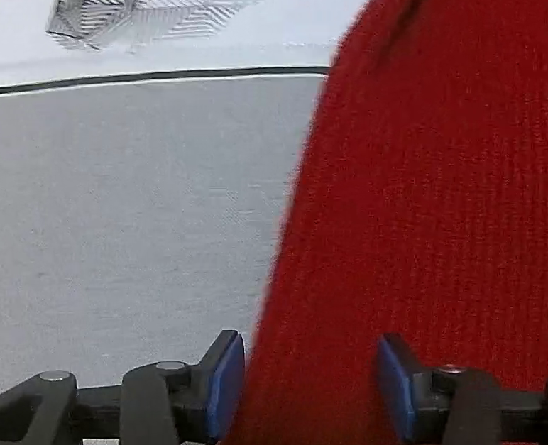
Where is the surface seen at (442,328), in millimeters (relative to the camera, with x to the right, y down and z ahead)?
(58, 37, 173)

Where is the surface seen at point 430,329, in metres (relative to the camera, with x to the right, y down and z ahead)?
(0.053, 0.037, 0.173)

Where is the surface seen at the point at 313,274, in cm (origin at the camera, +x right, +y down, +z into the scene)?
(1.3, 1.8, 17.9)

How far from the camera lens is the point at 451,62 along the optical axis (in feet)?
0.707

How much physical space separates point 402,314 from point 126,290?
0.374ft

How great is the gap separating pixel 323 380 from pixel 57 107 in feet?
0.630

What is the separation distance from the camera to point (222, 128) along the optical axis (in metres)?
0.243

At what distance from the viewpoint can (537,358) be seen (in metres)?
0.169

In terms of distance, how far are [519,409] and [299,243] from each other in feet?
0.339

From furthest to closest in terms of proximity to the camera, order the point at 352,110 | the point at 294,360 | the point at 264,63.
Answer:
the point at 264,63 > the point at 352,110 > the point at 294,360

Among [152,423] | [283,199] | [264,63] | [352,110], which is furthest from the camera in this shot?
[264,63]

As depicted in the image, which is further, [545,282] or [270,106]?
[270,106]

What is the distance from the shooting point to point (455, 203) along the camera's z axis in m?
0.190

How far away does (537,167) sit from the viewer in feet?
0.632

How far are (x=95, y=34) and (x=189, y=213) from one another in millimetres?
128

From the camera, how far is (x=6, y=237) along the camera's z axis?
0.229m

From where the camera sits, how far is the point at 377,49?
21.4 centimetres

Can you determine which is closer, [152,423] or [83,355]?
[152,423]

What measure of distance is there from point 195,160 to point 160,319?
0.073 m

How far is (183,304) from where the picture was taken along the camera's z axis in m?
0.213

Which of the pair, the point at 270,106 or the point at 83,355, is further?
the point at 270,106

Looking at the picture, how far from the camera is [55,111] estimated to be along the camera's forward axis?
254mm

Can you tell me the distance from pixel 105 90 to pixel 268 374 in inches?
6.72
